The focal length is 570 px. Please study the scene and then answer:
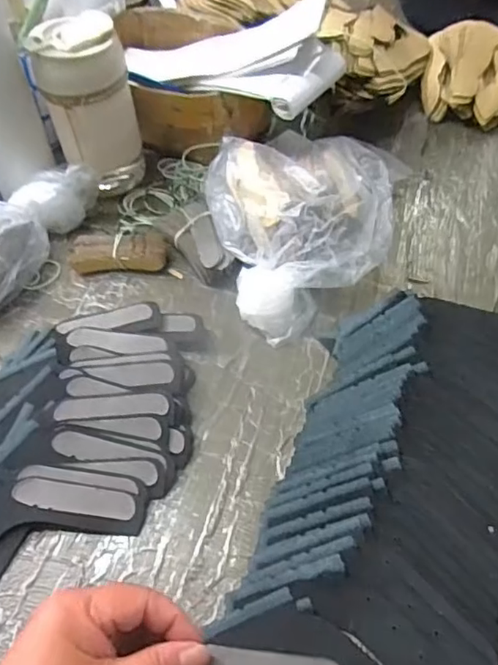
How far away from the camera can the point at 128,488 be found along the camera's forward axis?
0.399m

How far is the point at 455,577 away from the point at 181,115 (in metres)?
0.470

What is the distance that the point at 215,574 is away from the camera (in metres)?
0.371

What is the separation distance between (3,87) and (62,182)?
0.296 ft

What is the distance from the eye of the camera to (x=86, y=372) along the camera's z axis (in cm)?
44.3

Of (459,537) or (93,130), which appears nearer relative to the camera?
(459,537)

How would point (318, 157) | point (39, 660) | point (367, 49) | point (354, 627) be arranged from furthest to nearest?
point (367, 49) > point (318, 157) > point (354, 627) > point (39, 660)

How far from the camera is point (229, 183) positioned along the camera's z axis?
1.659 feet

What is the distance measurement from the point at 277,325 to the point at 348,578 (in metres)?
0.205

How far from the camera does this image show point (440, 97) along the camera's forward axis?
632 millimetres

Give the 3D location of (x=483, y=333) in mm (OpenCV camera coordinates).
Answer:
(187, 1, 452)

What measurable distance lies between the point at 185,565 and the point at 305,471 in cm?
10.2

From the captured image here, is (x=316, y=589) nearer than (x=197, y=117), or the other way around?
(x=316, y=589)

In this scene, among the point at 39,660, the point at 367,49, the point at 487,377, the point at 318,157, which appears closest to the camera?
the point at 39,660

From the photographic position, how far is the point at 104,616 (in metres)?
0.275

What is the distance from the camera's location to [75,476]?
0.400 m

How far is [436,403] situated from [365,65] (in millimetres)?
375

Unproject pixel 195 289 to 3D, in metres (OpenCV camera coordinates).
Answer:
(-0.050, -0.039, 0.521)

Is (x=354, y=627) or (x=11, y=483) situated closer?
(x=354, y=627)

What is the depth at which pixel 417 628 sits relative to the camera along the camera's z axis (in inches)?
13.35

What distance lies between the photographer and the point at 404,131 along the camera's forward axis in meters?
0.639

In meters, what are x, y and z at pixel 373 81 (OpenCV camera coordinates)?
(0.130, -0.262, 0.598)

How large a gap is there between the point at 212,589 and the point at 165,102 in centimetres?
44.3
